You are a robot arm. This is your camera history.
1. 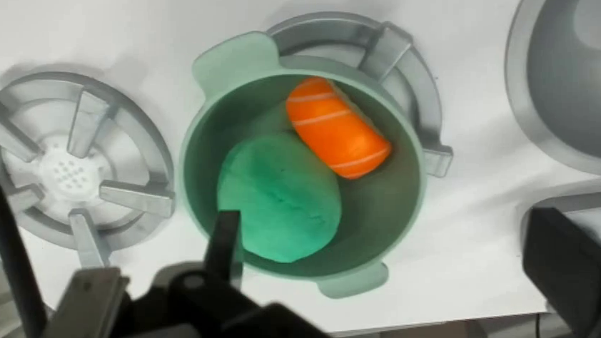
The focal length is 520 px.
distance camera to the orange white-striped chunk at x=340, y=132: 249 mm
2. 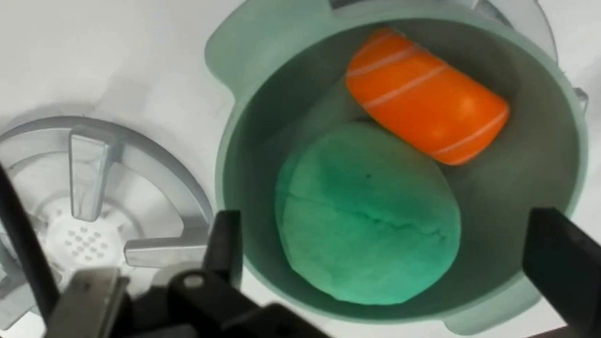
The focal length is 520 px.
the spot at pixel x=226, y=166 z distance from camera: 167 mm
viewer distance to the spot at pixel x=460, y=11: 145 mm
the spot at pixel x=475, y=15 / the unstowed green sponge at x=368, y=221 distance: 66 mm
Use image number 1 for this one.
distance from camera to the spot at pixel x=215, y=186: 278 mm
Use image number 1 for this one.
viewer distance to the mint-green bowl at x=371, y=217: 283 mm
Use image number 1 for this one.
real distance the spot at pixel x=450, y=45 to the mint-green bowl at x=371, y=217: 103 mm
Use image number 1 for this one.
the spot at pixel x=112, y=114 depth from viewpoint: 312 mm
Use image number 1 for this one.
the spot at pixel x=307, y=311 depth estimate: 392 mm
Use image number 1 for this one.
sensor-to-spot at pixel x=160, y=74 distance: 310 mm
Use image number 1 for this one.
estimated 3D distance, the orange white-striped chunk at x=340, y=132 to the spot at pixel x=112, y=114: 147 mm
